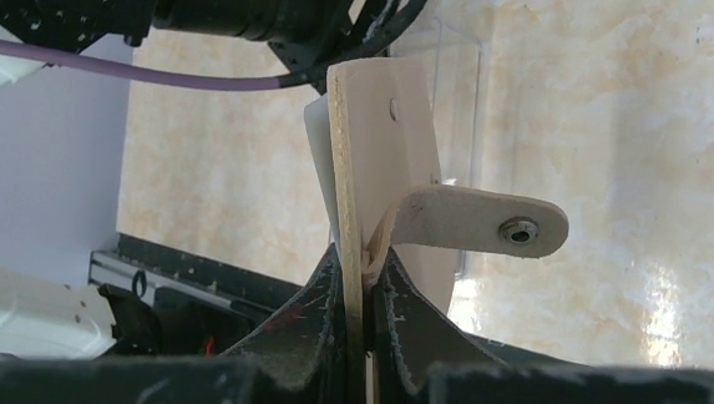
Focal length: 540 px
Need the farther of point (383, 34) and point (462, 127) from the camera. point (462, 127)
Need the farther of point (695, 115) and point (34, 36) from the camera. point (695, 115)
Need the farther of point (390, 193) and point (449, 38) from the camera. point (449, 38)
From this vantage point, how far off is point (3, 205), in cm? 76.2 cm
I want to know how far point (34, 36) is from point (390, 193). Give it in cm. 22.3 cm
